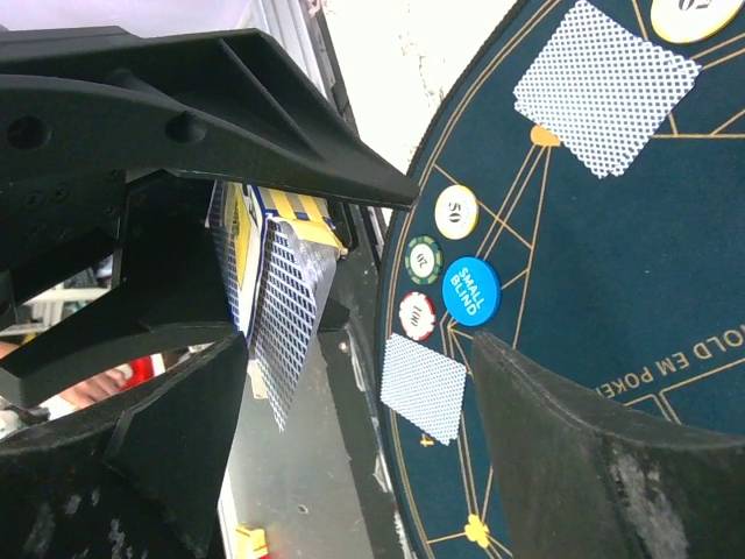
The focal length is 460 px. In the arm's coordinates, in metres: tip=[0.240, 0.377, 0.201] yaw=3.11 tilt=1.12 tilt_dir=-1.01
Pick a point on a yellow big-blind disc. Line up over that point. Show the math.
Yellow big-blind disc: pixel (681, 22)
Spot straight below the gripper: (358, 342)
Error right in the picture ≈ 0.042 m
Error up in the picture ≈ 0.145 m
Picture right, in the arm's axes = (cos(yaw), sin(yaw)) = (cos(3.11), sin(3.11)) = (-1.000, 0.032)
Picture up, in the arm's axes = (-sin(yaw), cos(yaw)) = (-0.032, -1.000)
Move = error right · picture right + error up · picture up = 0.042 · (-1.000, 0.032) + 0.145 · (-0.032, -1.000) = (-0.047, -0.144) m
Target = tip + move = (0.240, 0.377) + (-0.047, -0.144) = (0.193, 0.233) m
Distance to move = √((-0.047)² + (-0.144)²) = 0.151 m
Lined up before the move (within 0.02 m)? 0.151 ≥ 0.02, so no
